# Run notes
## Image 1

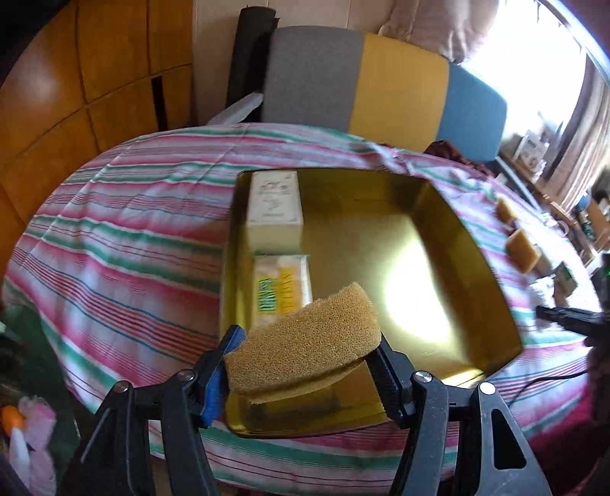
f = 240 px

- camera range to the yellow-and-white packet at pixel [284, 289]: 20.0 cm
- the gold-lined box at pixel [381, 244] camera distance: 27.5 cm
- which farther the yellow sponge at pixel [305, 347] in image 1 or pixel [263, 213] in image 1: Pixel [263, 213] in image 1
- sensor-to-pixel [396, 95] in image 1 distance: 69.2 cm
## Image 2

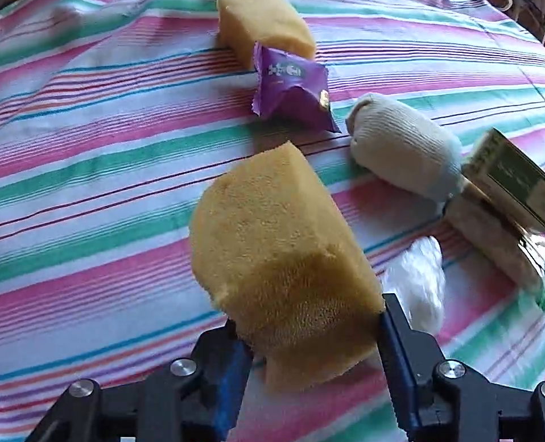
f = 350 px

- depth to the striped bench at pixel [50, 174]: 17.3 cm
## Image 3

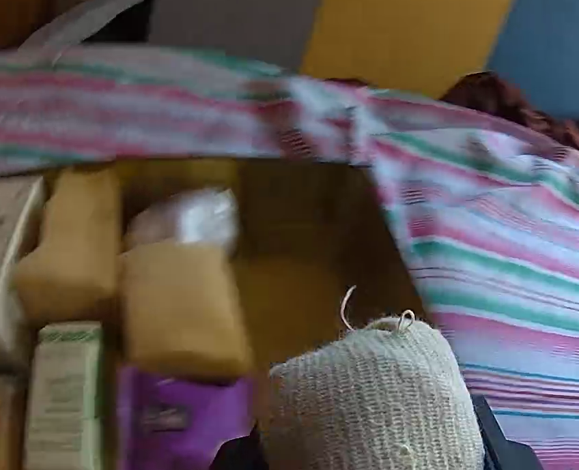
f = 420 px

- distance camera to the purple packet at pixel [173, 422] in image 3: 15.3 cm
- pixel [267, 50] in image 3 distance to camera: 85.2 cm
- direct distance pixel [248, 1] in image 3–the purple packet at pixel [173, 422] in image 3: 85.9 cm
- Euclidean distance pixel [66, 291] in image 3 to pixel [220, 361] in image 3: 8.2 cm
